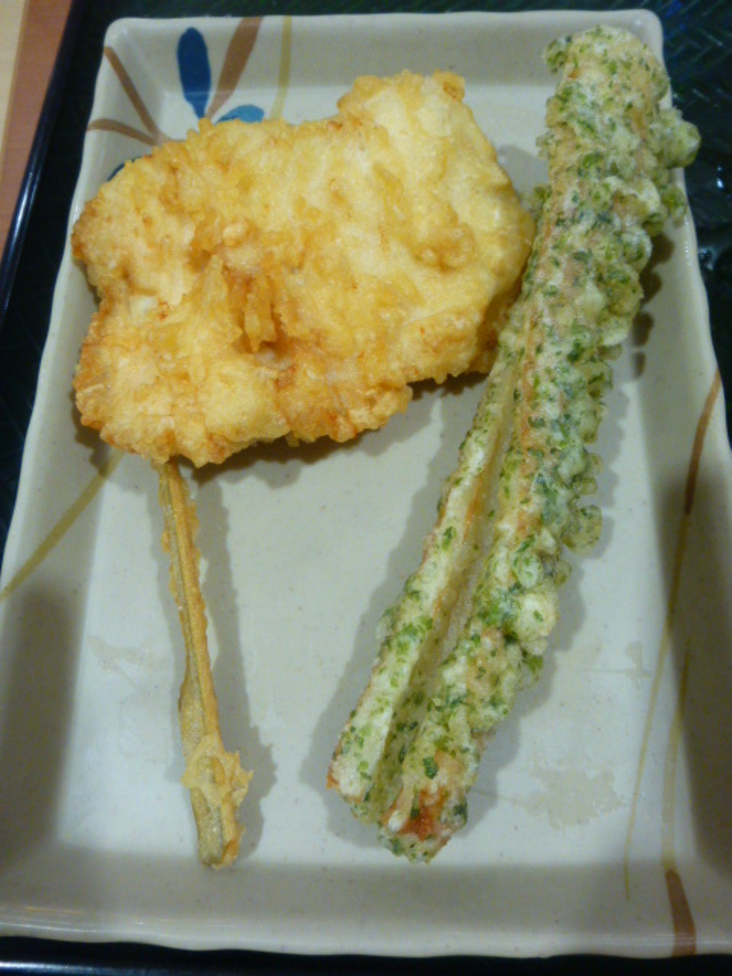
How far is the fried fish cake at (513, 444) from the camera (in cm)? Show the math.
Endpoints: (647, 51), (399, 857)
Real span ≈ 17.5 cm
Apparent span = √((647 − 399)² + (857 − 51)²) = 843 px
Focal length ≈ 700 px
Distance from the camera = focal length × real span / apparent span = 700 × 17.5 / 843 = 14.5 cm
